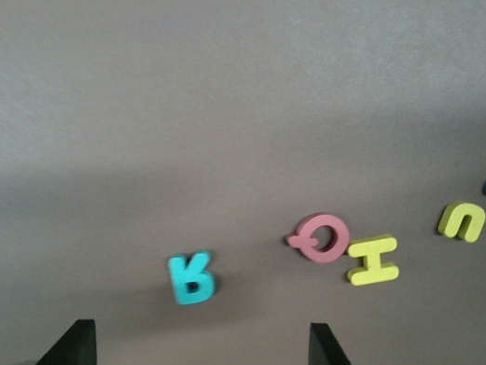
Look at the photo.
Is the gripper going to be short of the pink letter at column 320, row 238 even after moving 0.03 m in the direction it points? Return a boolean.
True
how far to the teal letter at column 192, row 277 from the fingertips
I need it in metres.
The teal letter at column 192, row 277 is 0.073 m away.
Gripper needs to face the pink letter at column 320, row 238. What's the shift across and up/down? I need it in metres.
The offset is 0.072 m right and 0.033 m up.
